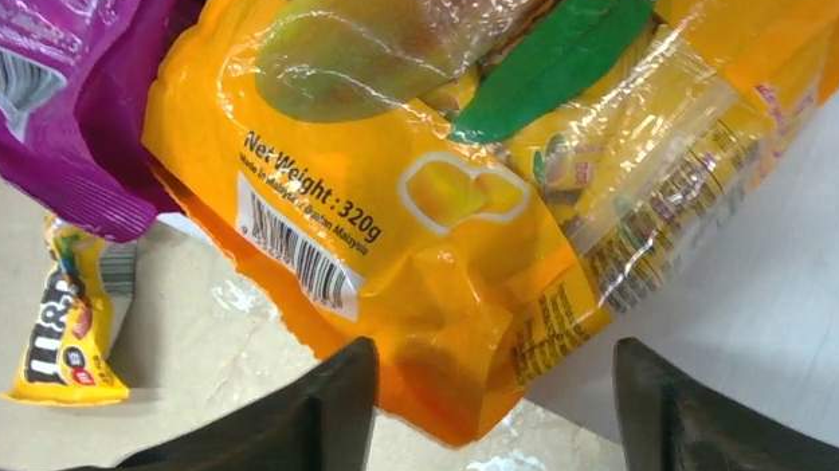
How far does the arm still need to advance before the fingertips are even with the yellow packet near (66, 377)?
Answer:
approx. 5.6 centimeters
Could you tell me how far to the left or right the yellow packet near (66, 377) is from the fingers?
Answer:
left: 20.4 centimeters
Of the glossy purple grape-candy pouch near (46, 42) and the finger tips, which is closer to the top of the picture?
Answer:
the glossy purple grape-candy pouch near (46, 42)
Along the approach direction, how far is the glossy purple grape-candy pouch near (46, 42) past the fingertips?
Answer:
approx. 8.8 centimeters
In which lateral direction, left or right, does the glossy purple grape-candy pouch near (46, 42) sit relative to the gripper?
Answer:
left
